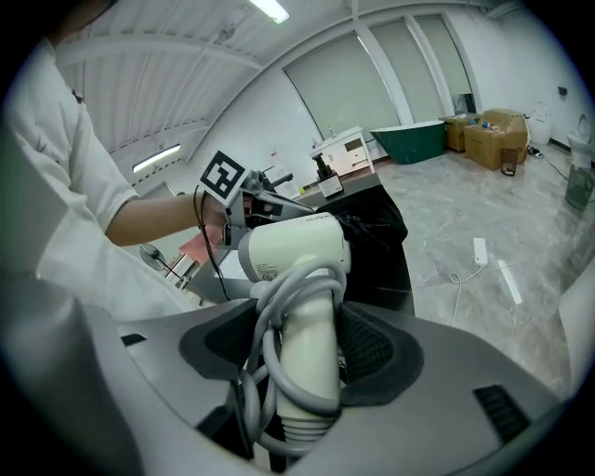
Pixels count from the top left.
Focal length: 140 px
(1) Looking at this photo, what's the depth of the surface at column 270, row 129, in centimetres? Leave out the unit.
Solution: 267.2
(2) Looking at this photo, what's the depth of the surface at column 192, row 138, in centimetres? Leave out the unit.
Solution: 306.9
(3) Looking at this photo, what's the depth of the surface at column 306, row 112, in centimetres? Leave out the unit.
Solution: 227.6
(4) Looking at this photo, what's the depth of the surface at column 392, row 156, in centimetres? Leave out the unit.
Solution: 197.4
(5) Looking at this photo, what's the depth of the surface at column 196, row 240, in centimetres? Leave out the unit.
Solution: 121.9
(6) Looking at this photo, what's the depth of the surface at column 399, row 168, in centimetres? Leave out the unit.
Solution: 188.0
